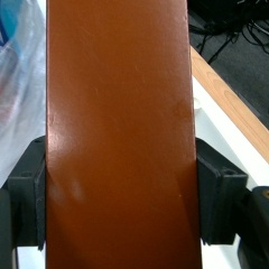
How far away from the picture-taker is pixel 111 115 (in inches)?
3.16

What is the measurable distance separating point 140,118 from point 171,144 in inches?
0.51

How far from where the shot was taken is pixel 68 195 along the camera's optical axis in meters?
0.075

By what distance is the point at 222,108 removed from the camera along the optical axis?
442mm

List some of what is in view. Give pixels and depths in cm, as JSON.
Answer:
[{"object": "brown box", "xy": [120, 135], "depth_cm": 8.0}]

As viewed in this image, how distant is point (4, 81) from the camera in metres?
0.211

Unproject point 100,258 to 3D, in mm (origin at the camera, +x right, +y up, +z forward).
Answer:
(-11, -39, 75)

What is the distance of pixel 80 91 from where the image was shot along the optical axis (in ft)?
0.259

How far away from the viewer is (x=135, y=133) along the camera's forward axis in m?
0.081

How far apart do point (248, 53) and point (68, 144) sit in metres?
1.760

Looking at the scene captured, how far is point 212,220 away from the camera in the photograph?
0.254 ft

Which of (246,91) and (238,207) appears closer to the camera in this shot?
(238,207)

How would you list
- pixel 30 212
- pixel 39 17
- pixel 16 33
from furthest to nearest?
1. pixel 39 17
2. pixel 16 33
3. pixel 30 212

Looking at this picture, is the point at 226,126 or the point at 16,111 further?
the point at 226,126

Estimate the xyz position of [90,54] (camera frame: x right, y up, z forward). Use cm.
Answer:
(-1.5, 2.7, 8.1)

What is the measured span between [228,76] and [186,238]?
1519 millimetres

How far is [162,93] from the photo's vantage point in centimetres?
8.4

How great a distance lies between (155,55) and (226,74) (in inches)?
59.68
